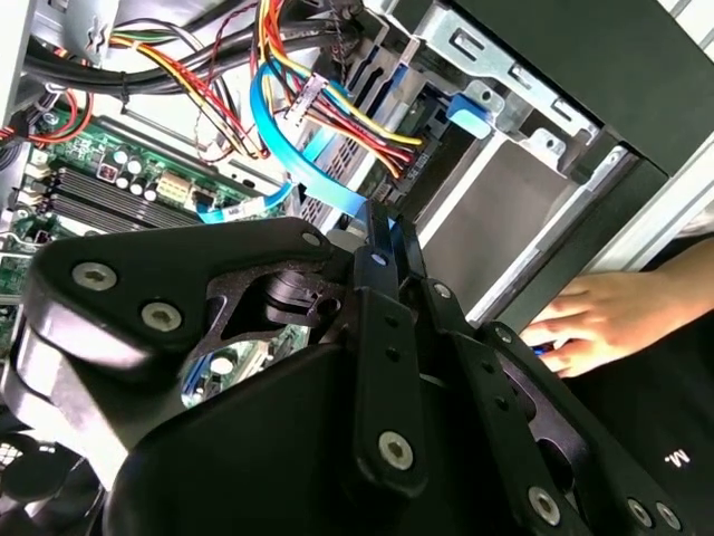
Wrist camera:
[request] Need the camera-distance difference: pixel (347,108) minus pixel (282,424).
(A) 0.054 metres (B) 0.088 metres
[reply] (B)
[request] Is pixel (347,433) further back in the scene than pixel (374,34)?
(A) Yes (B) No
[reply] (B)
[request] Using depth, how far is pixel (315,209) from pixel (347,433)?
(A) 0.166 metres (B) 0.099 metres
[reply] (A)
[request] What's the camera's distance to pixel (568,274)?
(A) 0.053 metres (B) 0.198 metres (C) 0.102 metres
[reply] (B)
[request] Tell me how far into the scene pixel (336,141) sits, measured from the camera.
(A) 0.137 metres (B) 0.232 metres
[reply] (B)
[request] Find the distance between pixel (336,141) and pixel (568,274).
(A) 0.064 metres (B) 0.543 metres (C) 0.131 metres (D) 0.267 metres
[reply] (C)
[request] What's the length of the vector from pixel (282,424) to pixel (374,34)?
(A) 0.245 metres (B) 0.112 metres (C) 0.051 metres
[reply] (A)
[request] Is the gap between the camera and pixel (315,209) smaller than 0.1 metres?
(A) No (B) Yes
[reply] (A)
